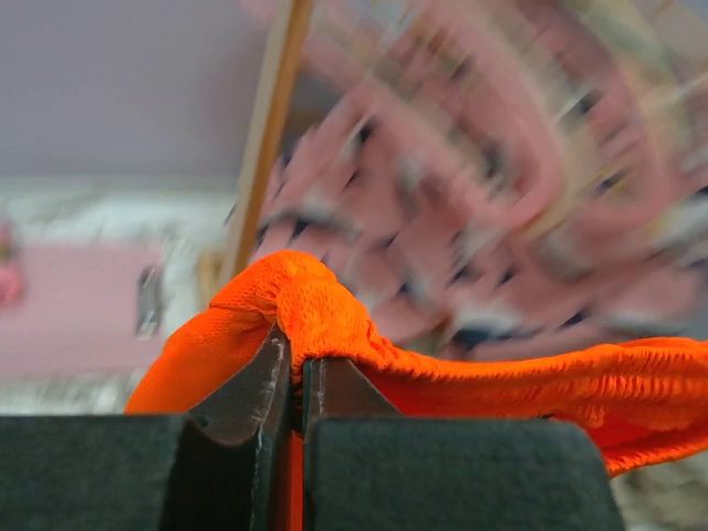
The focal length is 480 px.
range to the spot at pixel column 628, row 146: 46 cm.
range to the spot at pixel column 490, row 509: 3 cm.
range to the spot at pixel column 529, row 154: 52 cm.
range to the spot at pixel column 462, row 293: 60 cm.
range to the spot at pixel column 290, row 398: 8 cm.
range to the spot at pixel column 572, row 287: 52 cm.
